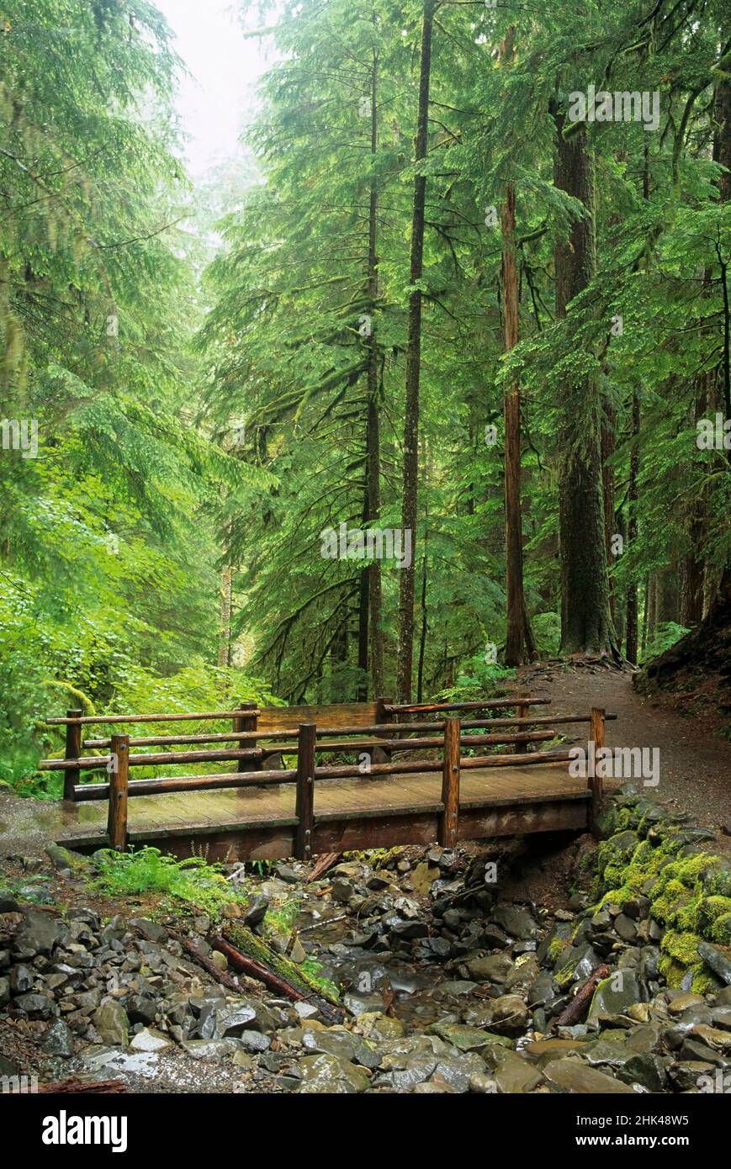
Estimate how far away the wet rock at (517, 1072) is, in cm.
498.0
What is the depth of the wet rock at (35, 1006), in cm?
437.1
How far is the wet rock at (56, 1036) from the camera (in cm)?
418.0
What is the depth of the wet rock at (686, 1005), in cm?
536.3
